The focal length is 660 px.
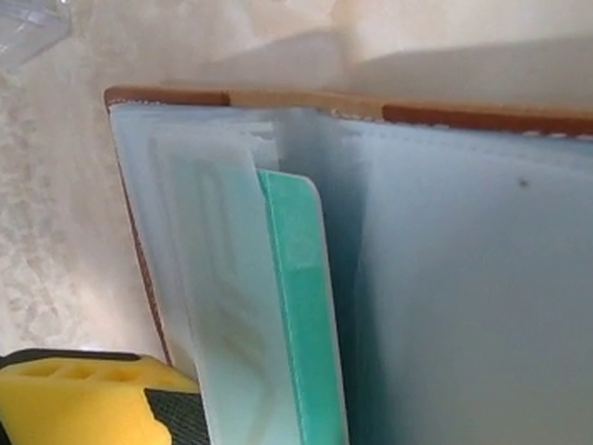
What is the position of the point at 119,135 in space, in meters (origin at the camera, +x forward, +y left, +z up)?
(0.152, 0.040, 0.019)

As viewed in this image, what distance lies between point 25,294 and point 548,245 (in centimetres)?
38.1

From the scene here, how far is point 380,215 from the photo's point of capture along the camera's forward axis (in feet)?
0.291

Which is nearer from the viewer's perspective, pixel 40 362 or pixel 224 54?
pixel 224 54

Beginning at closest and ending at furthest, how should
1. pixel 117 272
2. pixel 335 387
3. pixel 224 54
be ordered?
pixel 335 387 → pixel 224 54 → pixel 117 272

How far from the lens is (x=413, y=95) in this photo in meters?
0.087

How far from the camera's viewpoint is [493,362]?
0.073m

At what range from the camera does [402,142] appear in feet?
0.274

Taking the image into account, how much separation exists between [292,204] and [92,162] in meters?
0.139

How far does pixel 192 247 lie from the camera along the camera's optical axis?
0.419 feet

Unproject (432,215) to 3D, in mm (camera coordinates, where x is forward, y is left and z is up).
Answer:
(79, -16, 1)

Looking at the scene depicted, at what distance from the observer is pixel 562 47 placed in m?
0.067

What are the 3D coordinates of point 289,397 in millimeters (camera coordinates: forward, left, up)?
(103, 1, -28)

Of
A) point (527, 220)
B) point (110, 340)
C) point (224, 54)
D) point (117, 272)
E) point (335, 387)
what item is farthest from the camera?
point (110, 340)

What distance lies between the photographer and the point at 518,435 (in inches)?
2.80

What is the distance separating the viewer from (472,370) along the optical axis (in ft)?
0.251

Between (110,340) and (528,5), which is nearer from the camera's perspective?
(528,5)

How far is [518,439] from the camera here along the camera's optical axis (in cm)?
7.1

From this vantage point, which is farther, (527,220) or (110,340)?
(110,340)

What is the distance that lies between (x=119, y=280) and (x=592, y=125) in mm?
185

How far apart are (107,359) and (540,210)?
0.145 m

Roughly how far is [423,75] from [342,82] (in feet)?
0.058
